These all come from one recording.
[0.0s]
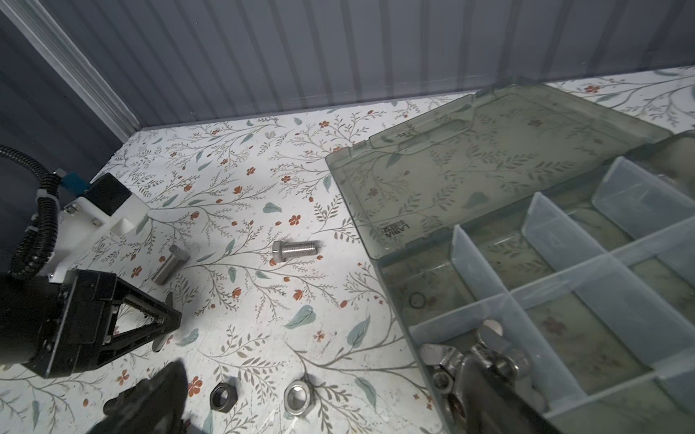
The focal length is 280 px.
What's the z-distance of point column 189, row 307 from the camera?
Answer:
The camera is 31.3 cm from point column 189, row 307.
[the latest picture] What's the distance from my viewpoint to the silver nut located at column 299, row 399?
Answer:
I'd say 23.2 cm.
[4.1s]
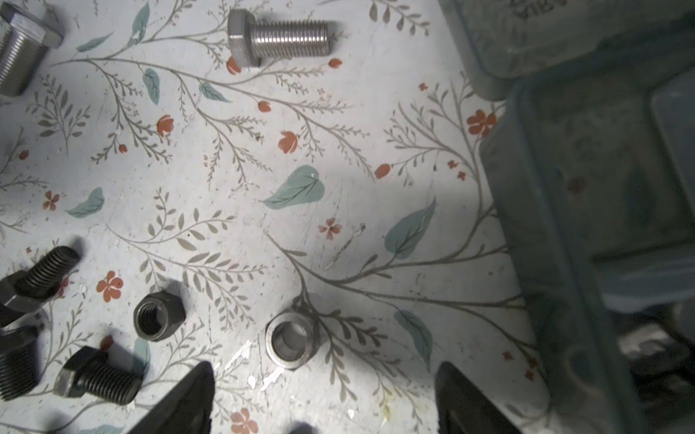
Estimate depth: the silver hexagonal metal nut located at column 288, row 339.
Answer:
13.4 cm, roughly.
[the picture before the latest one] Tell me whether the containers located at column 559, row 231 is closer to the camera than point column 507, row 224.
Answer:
Yes
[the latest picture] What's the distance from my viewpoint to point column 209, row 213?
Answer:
Around 14.8 cm.
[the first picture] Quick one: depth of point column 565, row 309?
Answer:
The camera is 24.2 cm from point column 565, row 309.
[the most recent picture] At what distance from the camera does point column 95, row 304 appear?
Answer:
Roughly 14.8 cm from the viewpoint.
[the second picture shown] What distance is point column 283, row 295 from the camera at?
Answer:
13.9 cm from the camera.
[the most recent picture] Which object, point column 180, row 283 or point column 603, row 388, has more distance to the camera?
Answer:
Point column 180, row 283 is the farther one.
